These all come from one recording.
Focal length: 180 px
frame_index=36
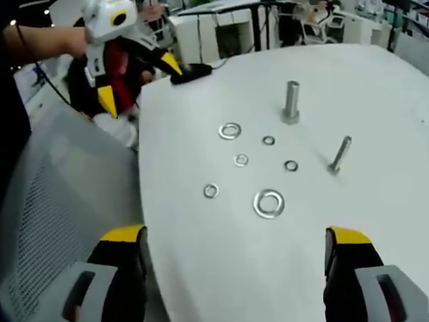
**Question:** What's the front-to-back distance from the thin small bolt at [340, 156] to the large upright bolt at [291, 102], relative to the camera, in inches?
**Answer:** Estimated 2.6 in.

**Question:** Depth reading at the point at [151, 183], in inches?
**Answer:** I'd estimate 9.7 in.

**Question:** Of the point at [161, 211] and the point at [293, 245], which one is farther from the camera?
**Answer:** I think the point at [161, 211].

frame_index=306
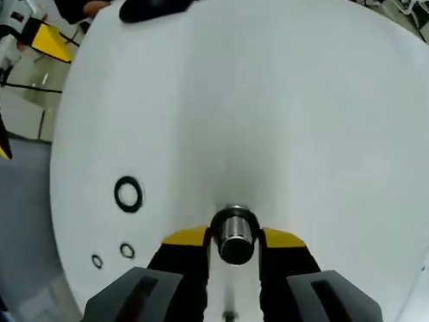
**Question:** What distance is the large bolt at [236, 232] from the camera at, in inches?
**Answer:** Looks like 3.7 in.

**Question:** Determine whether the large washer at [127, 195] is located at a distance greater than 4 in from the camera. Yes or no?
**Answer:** Yes.

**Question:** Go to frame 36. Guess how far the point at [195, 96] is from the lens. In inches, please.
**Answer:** Approximately 14.5 in.

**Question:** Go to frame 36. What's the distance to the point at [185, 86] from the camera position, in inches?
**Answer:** It's about 16.1 in away.

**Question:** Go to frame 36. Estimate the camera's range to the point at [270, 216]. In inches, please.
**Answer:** It's 7.4 in away.

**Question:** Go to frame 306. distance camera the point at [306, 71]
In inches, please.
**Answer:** Roughly 6.0 in.

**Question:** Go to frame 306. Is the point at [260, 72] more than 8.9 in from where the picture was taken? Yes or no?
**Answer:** No.

